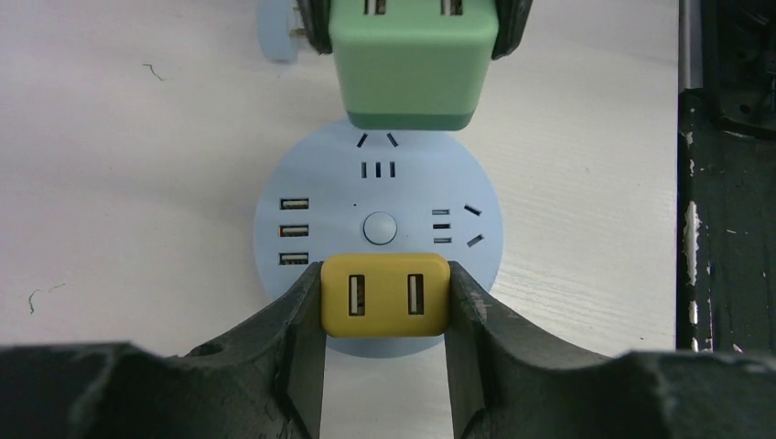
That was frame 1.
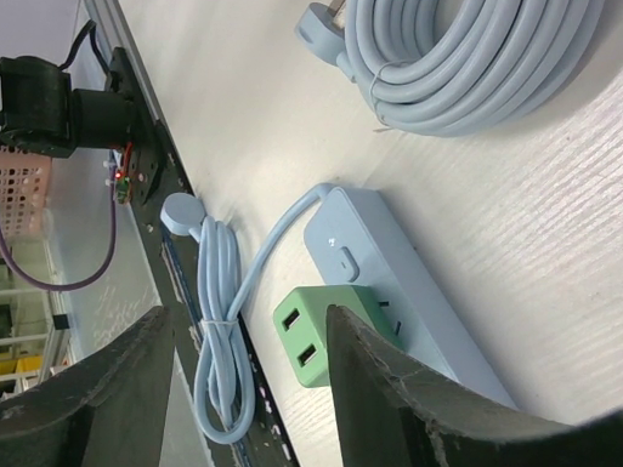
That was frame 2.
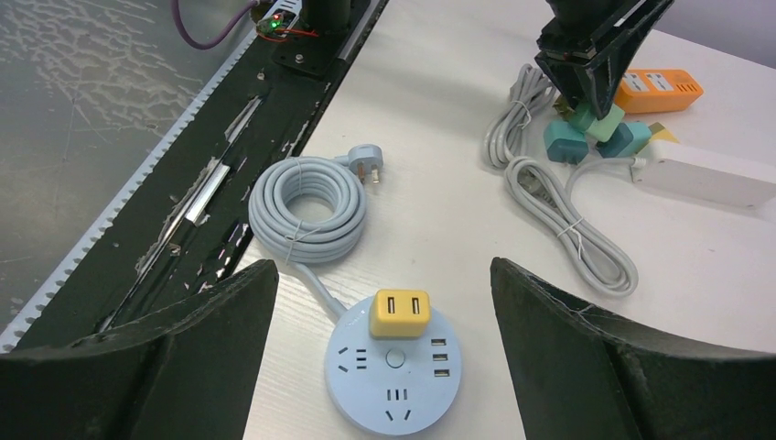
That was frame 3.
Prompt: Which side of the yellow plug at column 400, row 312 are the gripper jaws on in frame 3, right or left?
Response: Left

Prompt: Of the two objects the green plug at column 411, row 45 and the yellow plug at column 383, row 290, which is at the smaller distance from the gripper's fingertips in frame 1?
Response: The yellow plug

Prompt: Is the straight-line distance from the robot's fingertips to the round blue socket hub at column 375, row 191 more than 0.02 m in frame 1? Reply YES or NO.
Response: YES

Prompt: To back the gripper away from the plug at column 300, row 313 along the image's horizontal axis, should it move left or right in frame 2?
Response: Left

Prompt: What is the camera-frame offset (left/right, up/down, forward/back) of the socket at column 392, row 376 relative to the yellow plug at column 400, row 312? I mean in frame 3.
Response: 0.006 m left, 0.054 m down and 0.022 m forward

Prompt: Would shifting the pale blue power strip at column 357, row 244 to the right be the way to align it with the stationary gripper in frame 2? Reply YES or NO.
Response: NO

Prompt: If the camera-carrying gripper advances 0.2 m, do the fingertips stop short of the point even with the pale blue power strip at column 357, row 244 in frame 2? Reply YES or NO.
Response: NO

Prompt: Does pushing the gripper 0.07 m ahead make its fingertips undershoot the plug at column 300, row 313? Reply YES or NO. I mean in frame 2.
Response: NO

